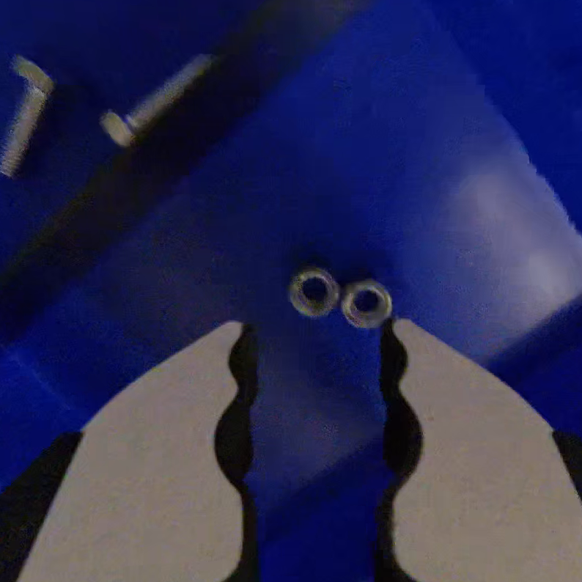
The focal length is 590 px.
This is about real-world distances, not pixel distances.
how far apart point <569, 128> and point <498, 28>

It comes to 1.1 inches.

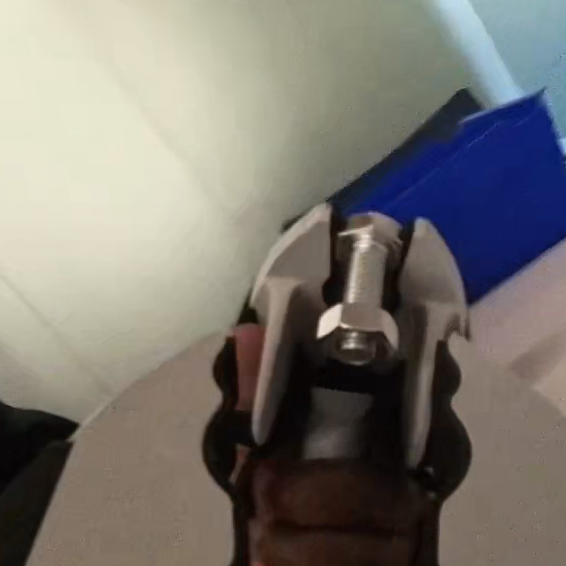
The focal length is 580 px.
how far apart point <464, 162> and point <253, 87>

It comes to 41.1 inches.

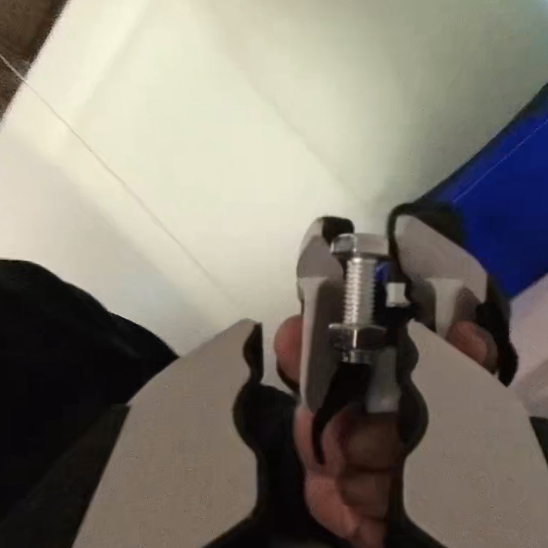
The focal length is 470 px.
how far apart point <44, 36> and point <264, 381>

It comes to 103.7 inches.

